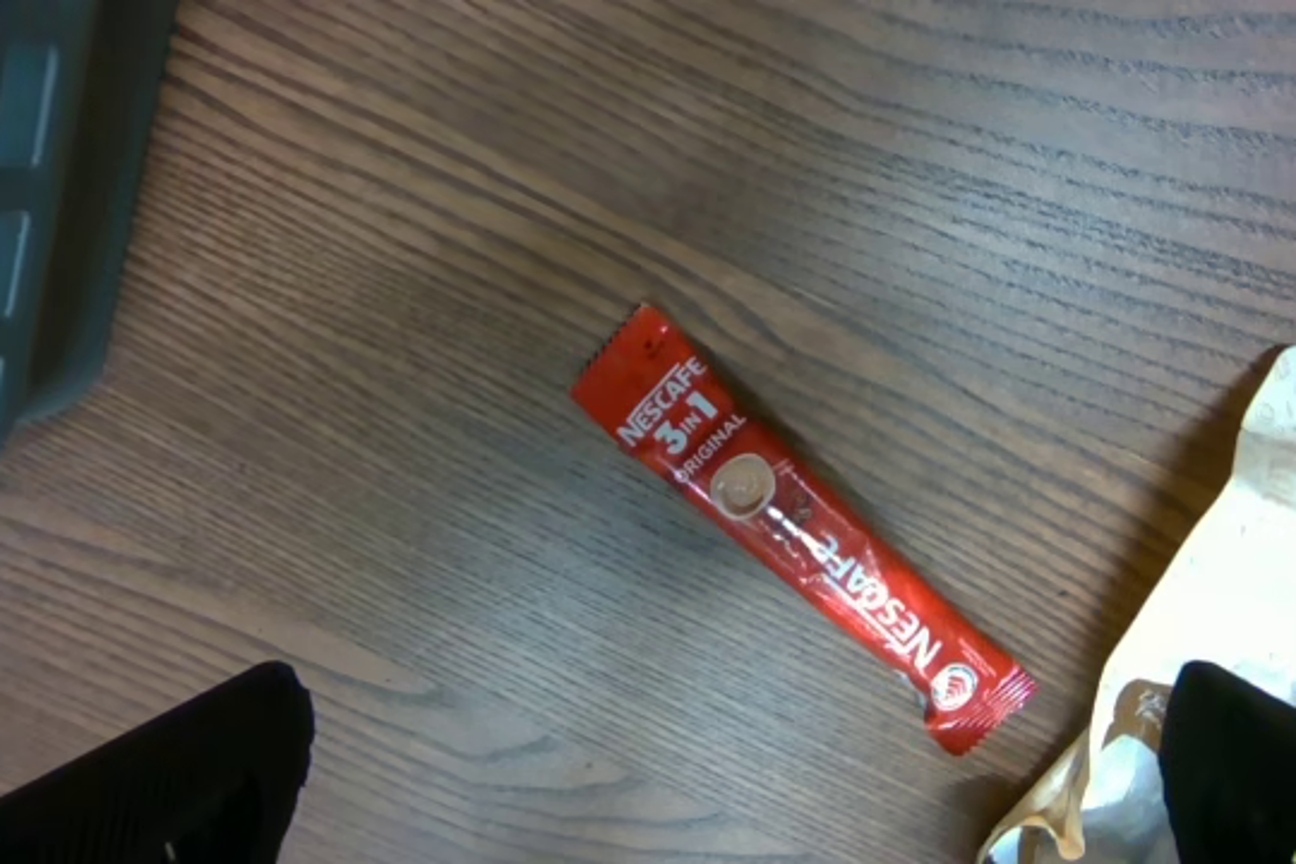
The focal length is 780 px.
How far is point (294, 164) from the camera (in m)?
0.208
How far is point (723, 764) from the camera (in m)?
0.250
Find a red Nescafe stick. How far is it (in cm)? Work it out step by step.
Pixel: (651, 392)
Opposite edges: (606, 345), (992, 726)
Span in pixels = √((992 - 606)² + (726 - 345)²) = 542 px
Physical span ≈ 15.5 cm
Distance from the camera = focal length × physical span / span in pixels = 780 × 15.5 / 542 = 22.3 cm
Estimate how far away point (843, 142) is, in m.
0.195
